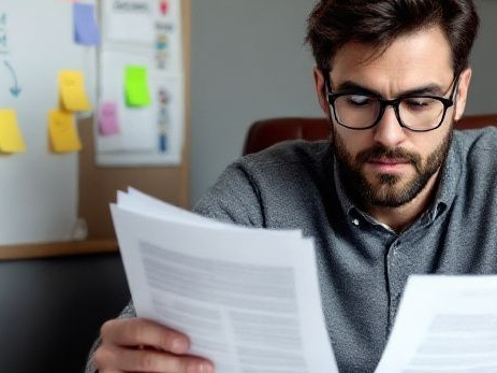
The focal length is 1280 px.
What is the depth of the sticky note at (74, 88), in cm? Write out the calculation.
Endpoints: (66, 69), (77, 113)
Physical size ≈ 9.0 cm
Size in the image = √((77 − 66)² + (113 − 69)²) = 45 px
Distance from the camera = focal length × physical size ÷ size in the image = 1280 × 9.0 ÷ 45 = 256.0 cm
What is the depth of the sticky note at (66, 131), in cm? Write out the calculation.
Endpoints: (63, 110), (63, 154)
Physical size ≈ 8.6 cm
Size in the image = 154 − 110 = 44 px
Distance from the camera = focal length × physical size ÷ size in the image = 1280 × 8.6 ÷ 44 = 250.2 cm
